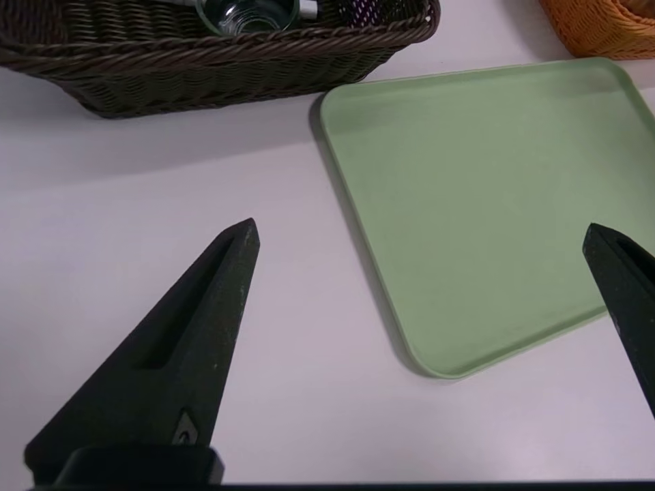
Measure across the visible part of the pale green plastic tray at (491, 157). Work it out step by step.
True size: about 27.2 cm
Edges: (471, 71), (580, 324)
Apparent size = sqrt((580 - 471)^2 + (324 - 71)^2) = 275 px
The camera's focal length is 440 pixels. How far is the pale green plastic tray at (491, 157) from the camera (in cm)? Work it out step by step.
Distance = focal length * true size / apparent size = 440 * 27.2 / 275 = 43.5 cm
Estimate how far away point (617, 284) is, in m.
0.107
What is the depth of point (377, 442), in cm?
30.3
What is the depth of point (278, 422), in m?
0.292
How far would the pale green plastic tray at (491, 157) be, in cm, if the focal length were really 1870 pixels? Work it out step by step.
Distance = focal length * true size / apparent size = 1870 * 27.2 / 275 = 185.0 cm
